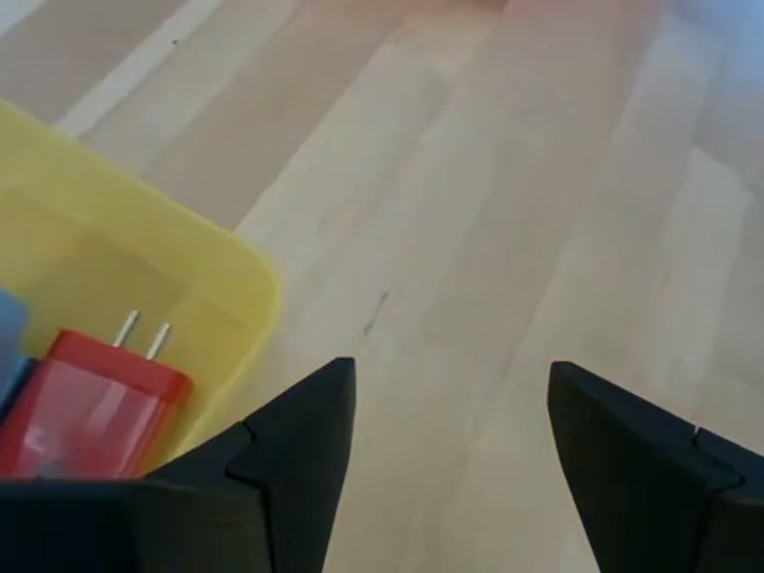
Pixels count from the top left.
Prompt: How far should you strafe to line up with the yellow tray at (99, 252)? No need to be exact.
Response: Left 137mm.

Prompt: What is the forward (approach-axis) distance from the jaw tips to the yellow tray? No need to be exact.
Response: About 110mm.

